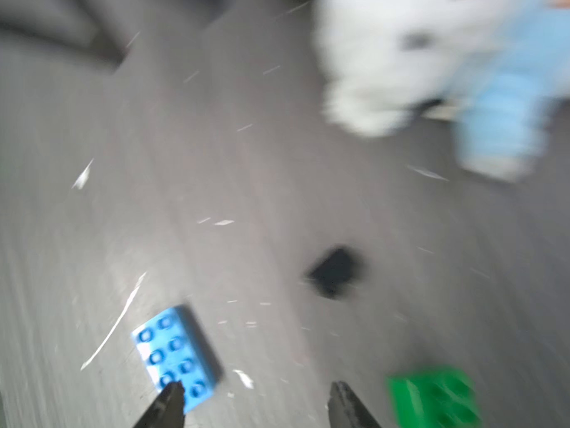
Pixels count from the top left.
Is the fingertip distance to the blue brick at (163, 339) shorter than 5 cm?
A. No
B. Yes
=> A
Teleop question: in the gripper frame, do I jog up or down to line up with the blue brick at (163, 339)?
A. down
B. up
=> A
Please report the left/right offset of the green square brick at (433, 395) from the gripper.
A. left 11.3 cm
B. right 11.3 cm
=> B
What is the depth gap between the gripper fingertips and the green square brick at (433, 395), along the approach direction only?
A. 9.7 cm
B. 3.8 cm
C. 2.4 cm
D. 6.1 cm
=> D
